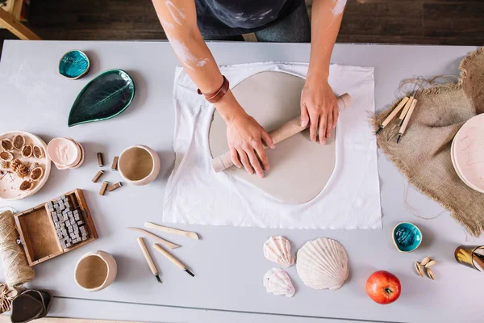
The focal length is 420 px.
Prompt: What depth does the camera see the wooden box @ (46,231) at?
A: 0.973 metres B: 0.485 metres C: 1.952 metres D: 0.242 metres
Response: A

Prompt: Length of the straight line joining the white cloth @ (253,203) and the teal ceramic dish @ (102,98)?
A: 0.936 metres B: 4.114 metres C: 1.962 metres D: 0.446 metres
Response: D

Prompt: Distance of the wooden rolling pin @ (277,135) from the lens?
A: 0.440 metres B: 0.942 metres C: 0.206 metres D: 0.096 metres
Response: B

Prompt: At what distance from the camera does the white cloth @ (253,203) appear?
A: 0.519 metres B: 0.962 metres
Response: B

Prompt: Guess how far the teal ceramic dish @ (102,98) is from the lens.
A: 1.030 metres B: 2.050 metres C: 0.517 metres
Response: A

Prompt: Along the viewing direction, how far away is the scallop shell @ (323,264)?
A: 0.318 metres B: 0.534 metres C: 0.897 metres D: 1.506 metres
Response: C

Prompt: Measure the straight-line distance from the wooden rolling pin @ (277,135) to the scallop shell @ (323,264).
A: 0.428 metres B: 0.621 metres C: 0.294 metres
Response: C

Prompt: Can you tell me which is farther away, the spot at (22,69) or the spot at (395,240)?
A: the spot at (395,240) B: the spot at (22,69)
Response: B

